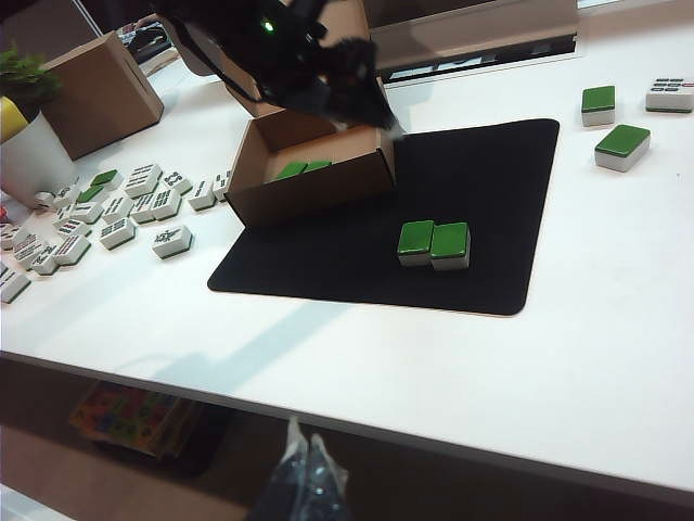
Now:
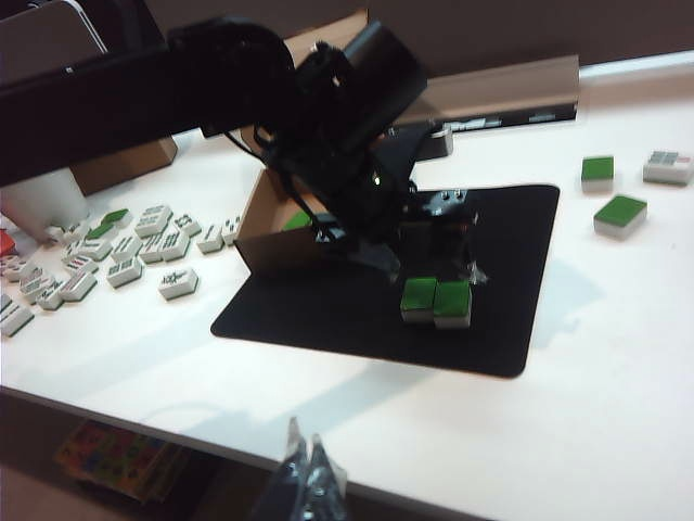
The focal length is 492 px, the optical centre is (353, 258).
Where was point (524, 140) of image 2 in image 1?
[521, 75]
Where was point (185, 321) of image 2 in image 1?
[181, 278]
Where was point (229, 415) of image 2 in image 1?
[229, 366]
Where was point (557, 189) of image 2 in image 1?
[557, 122]
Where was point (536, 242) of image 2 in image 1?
[535, 179]
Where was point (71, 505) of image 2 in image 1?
[88, 466]
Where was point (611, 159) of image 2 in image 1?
[612, 87]
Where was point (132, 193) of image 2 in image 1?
[121, 154]
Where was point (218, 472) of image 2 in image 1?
[229, 428]
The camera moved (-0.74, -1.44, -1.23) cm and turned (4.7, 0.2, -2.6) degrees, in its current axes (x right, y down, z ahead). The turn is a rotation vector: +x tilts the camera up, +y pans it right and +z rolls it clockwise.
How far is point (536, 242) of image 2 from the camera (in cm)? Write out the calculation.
In image 1: (535, 179)
Lens distortion: small
With the camera's turn undone = (535, 179) rotated by (-4.7, -0.2, 2.6) degrees = (534, 228)
Parallax in y = 228 - 242 = -14 px
Pixels from centre = 228 - 258 = -30 px
Depth = (focal length × move down - pixels from centre × move ahead) / parallax = (492 × (-1.44) - (-30) × (-1.23)) / (-14) = (-708.48 - 36.9) / (-14) = -745.38 / (-14) = 53.2 cm
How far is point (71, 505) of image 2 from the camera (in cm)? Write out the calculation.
In image 1: (88, 466)
Lens distortion: small
With the camera's turn undone = (88, 466) rotated by (-4.7, -0.2, 2.6) degrees = (65, 503)
Parallax in x = 65 - 71 = -6 px, too small to triangulate
Depth by eye ≈ 142.2 cm
